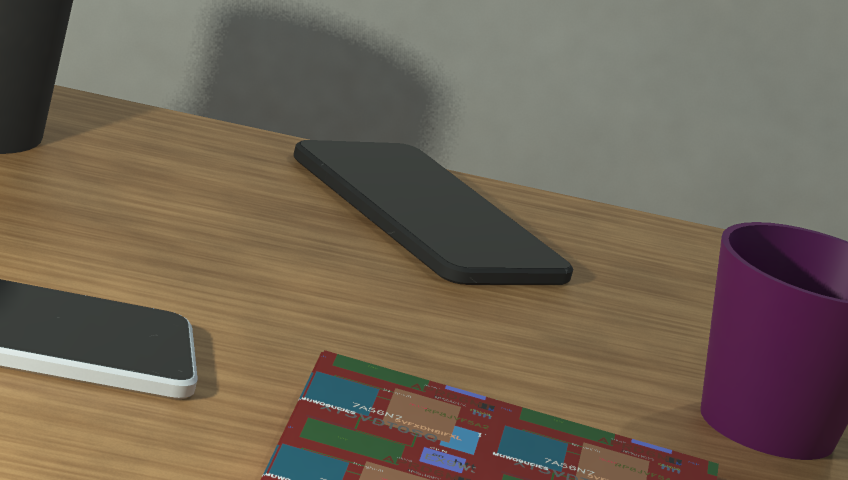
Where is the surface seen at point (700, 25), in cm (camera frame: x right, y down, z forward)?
(16.1, -12.5, 182.6)

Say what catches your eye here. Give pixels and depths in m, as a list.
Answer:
- phone (433,213): 1.440 m

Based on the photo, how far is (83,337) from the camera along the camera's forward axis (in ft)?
3.95

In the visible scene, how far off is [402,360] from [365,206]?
0.16 meters

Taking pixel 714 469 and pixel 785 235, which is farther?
pixel 785 235

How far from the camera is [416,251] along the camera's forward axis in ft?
4.60

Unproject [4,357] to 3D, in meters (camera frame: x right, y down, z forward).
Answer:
(-0.157, 0.044, 1.176)

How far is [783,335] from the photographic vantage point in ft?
4.15

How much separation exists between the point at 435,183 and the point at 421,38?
13.74 inches

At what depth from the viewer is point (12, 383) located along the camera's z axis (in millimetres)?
1169

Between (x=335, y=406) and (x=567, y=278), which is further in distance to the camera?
(x=567, y=278)

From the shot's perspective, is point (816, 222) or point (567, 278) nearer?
point (567, 278)

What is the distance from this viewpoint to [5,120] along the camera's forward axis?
4.553ft

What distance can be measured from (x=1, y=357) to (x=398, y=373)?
6.24 inches

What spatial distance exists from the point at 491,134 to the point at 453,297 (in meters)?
0.48

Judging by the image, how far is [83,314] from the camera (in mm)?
1225

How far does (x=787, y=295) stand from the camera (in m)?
1.26

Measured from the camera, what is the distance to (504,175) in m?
1.85
